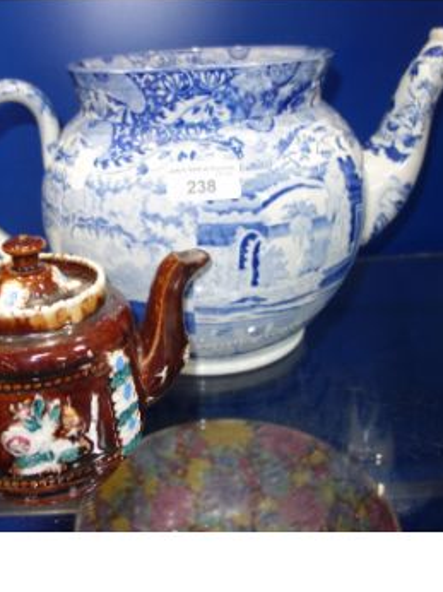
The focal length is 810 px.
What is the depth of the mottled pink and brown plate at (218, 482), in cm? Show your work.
Endpoints: (76, 516), (396, 516)
Actual size ≈ 26.5 cm
Apparent size = 396 - 76 = 320 px
Distance from the camera = focal length * actual size / apparent size = 810 * 26.5 / 320 = 67.1 cm
